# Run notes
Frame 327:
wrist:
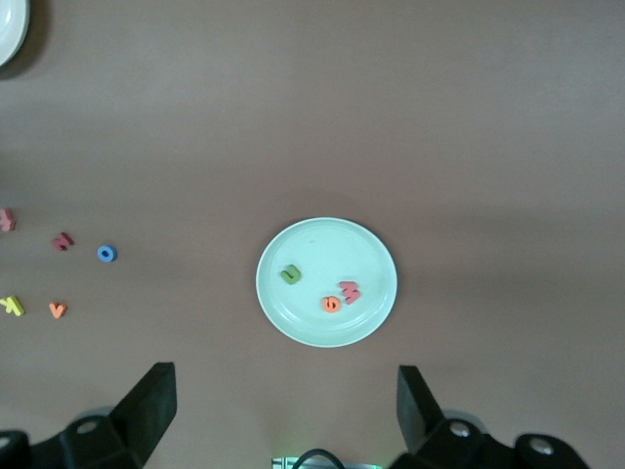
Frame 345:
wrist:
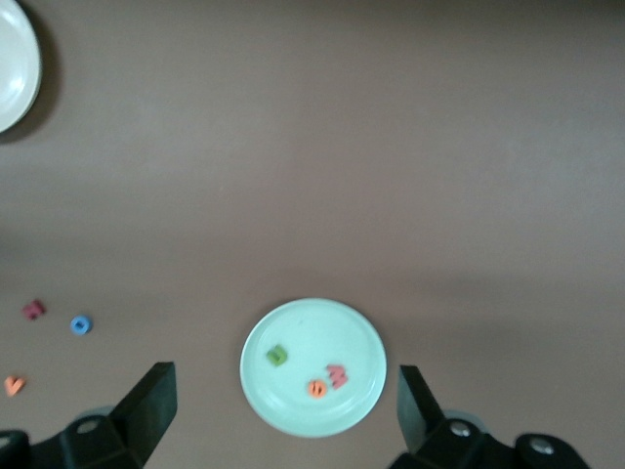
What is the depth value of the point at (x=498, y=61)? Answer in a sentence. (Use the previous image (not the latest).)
The point at (x=498, y=61) sits 460 millimetres from the camera.
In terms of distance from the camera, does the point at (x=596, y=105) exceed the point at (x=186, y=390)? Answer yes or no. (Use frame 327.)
No.
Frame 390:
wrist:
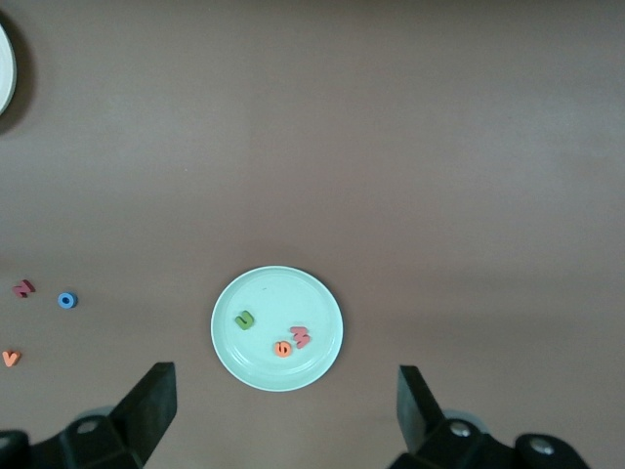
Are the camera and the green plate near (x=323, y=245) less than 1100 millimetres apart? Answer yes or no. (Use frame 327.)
Yes.
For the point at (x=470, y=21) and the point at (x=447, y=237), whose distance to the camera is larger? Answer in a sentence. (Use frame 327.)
For the point at (x=470, y=21) versus the point at (x=447, y=237), the deeper object is the point at (x=447, y=237).
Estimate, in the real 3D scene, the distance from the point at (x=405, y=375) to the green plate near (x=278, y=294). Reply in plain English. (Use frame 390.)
Straight-line distance, the point at (x=405, y=375) to the green plate near (x=278, y=294): 450 millimetres.
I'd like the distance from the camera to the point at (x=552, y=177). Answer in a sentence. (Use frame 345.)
The camera's distance to the point at (x=552, y=177) comes out to 500 millimetres.
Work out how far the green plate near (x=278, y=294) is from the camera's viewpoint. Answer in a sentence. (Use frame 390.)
The range from the camera to the green plate near (x=278, y=294) is 576 millimetres.
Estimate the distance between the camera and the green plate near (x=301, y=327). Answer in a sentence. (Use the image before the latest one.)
From the lens, the green plate near (x=301, y=327) is about 523 millimetres away.
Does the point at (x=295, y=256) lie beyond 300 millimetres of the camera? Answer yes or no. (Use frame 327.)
Yes.
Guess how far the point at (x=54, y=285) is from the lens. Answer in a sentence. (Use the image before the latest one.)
The camera's distance to the point at (x=54, y=285) comes out to 529 millimetres.
